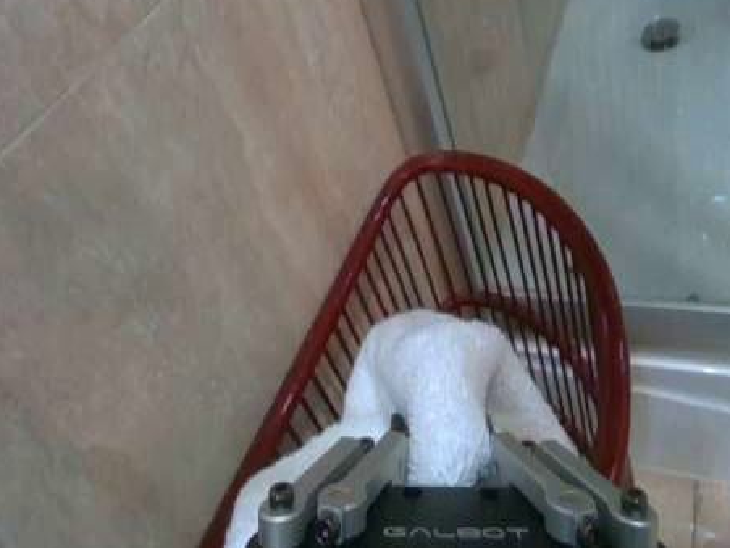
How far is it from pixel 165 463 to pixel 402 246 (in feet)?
0.843

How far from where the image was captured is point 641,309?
0.529 m

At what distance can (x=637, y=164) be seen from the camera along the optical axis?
0.448 meters

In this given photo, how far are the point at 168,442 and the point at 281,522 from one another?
239 millimetres

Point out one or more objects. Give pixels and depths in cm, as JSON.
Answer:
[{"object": "towel", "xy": [430, 387], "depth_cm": 15.9}]

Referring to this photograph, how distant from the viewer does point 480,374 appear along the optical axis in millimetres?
166

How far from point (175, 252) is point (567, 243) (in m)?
0.254

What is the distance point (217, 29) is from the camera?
0.339 m

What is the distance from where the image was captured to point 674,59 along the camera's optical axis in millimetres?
388

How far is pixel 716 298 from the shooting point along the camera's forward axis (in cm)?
48.8

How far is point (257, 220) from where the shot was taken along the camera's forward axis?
377 mm

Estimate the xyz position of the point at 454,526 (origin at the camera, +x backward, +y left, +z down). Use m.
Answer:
(-0.122, -0.021, 0.044)

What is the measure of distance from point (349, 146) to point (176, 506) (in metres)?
0.248

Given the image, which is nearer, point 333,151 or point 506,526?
point 506,526

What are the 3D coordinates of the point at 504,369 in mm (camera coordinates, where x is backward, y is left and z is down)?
(-180, -49, 25)

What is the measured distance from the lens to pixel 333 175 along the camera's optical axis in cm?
44.2

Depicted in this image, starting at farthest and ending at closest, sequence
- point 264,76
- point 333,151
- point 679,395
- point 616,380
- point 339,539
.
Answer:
point 679,395, point 333,151, point 264,76, point 616,380, point 339,539

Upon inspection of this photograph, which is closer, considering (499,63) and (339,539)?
(339,539)
